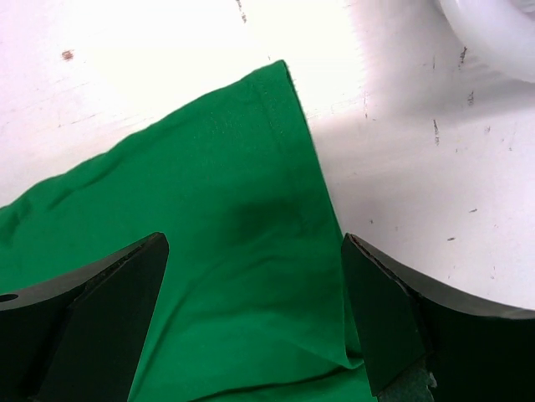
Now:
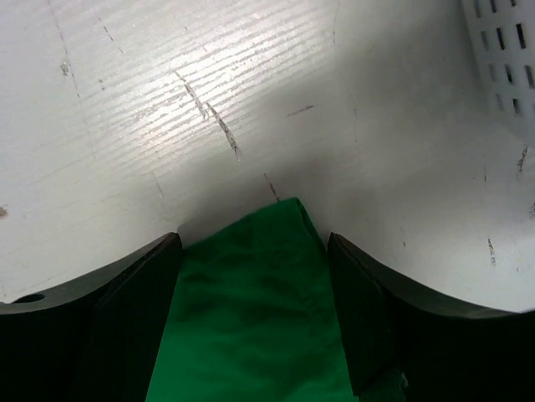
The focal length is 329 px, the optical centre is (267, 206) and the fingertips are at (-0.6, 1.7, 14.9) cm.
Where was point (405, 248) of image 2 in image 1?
[367, 120]
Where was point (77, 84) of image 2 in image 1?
out of view
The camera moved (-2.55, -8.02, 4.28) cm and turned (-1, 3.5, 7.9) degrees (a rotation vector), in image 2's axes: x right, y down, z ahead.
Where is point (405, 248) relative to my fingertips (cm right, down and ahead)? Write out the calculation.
Same point in image 1: (367, 120)
Lens distortion: small
With the camera's turn undone = (367, 120) rotated by (1, -3.5, -7.9) degrees = (333, 104)
Parallax in y = 104 - 248 = -144 px
Pixels from centre = 104 - 206 = -102 px
Depth = (focal length × move down - pixels from centre × move ahead) / parallax = (329 × (-8.02) - (-102) × 4.28) / (-144) = (-2638.58 - (-436.56)) / (-144) = -2202.02 / (-144) = 15.3 cm
Right of the camera = (x - centre x) × depth / focal length = (405 - 267) × 15.3 / 329 = 6.4 cm
Down from the camera = (y - centre y) × depth / focal length = (248 - 206) × 15.3 / 329 = 2.0 cm
Offset = (right, down, depth) - fingertips = (6.4, 2.0, 15.3) - (-0.6, 1.7, 14.9) = (7.0, 0.3, 0.4) cm
Between the fingers? no
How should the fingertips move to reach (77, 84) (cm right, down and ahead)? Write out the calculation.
Same point in image 1: out of view, so can't triangulate
Depth by eye ≈ 13.0 cm
Right of the camera = (x - centre x) × depth / focal length = (77 - 267) × 13.0 / 329 = -7.5 cm
Down from the camera = (y - centre y) × depth / focal length = (84 - 206) × 13.0 / 329 = -4.8 cm
Offset = (right, down, depth) - fingertips = (-7.5, -4.8, 13.0) - (-0.6, 1.7, 14.9) = (-6.9, -6.5, -1.9) cm
Between the fingers? no
